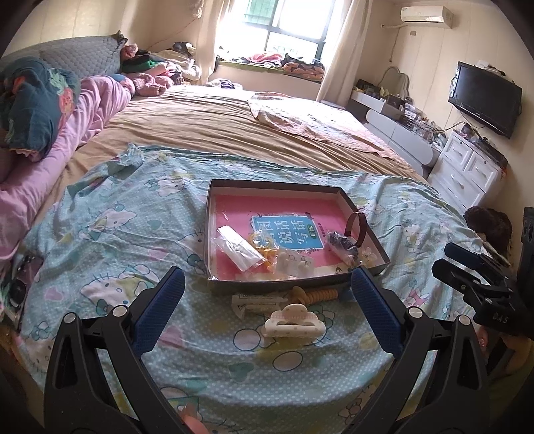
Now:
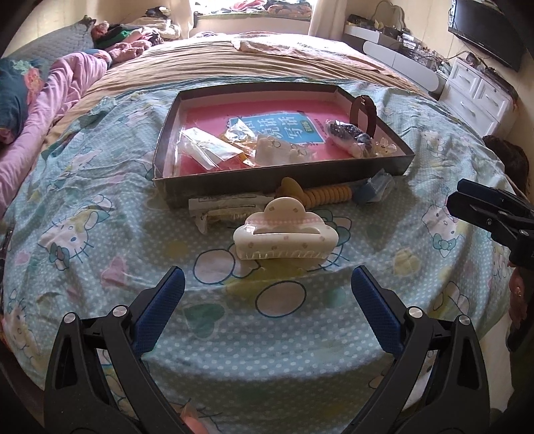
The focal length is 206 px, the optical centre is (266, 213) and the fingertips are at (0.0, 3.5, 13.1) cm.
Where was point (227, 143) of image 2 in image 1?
[254, 249]
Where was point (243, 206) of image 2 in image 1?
[268, 304]
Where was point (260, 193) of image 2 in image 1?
[278, 294]
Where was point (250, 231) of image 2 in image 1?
[274, 323]
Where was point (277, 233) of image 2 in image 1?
[290, 325]
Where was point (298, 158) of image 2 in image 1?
[305, 268]
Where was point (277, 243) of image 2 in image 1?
[289, 331]
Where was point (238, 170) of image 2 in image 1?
[266, 281]
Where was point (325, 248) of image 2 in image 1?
[316, 334]
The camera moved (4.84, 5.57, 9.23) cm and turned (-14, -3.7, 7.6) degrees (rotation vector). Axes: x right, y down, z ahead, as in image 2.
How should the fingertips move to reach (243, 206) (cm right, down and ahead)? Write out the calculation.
In image 1: (268, 304)
Lens distortion: small
With the camera's turn undone = (268, 304) rotated by (14, 3.7, -7.6) degrees = (289, 247)
Parallax in x = 289 - 243 = 46 px
Pixels from centre = 289 - 266 = 23 px
Depth = (focal length × move right - pixels from centre × move ahead) / parallax = (206 × 4.84 - 23 × 9.23) / 46 = (997.04 - 212.29) / 46 = 784.75 / 46 = 17.1 cm
Right of the camera = (x - centre x) × depth / focal length = (243 - 266) × 17.1 / 206 = -1.9 cm
Down from the camera = (y - centre y) × depth / focal length = (206 - 213) × 17.1 / 206 = -0.6 cm
Offset = (right, down, depth) - fingertips = (-1.9, -0.6, 17.1) - (0.0, 3.5, 13.1) = (-1.9, -4.1, 4.0) cm
Between the fingers? no
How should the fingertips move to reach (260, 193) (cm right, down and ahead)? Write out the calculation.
In image 1: (278, 294)
Lens distortion: too large to triangulate
Depth by eye ≈ 18.1 cm
Right of the camera = (x - centre x) × depth / focal length = (260 - 266) × 18.1 / 206 = -0.5 cm
Down from the camera = (y - centre y) × depth / focal length = (193 - 213) × 18.1 / 206 = -1.8 cm
Offset = (right, down, depth) - fingertips = (-0.5, -1.8, 18.1) - (0.0, 3.5, 13.1) = (-0.5, -5.3, 5.0) cm
Between the fingers? no
